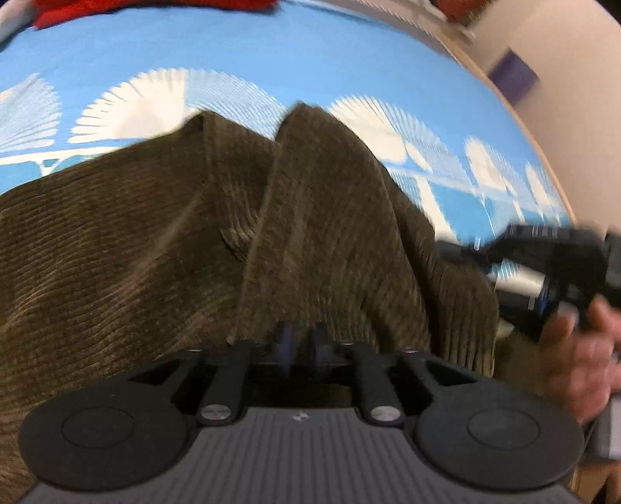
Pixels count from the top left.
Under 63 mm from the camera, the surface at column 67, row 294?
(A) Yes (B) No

B

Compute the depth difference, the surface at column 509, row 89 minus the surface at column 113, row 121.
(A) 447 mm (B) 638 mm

B

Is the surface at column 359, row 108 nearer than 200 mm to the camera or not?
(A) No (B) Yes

A

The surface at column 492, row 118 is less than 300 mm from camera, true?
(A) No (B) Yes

A

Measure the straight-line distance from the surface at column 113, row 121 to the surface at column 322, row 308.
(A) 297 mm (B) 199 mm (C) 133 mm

A

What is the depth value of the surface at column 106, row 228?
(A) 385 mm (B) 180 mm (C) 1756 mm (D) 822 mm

B

